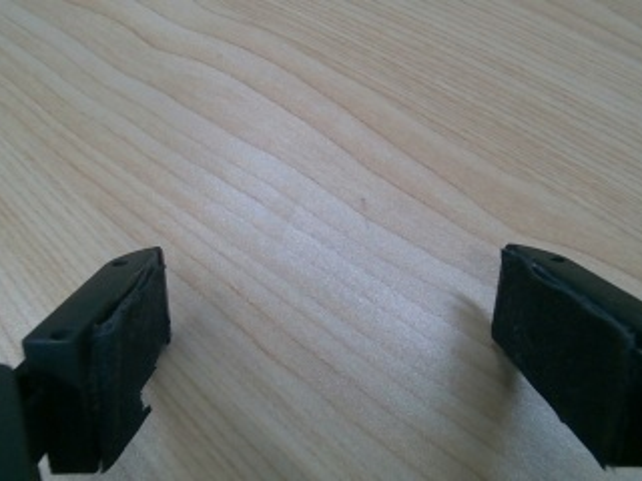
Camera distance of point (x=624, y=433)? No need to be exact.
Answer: 0.06 meters
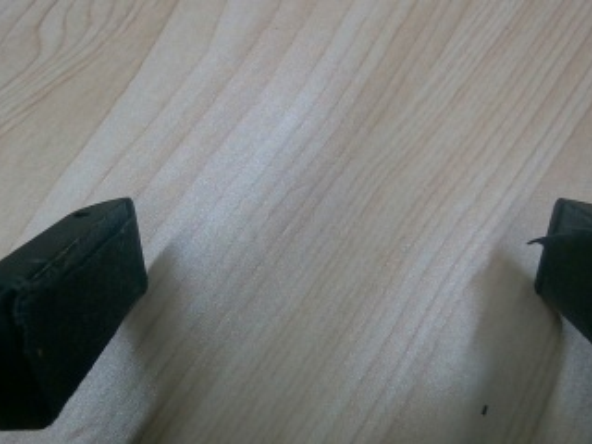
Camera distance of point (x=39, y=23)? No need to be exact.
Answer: 0.13 meters
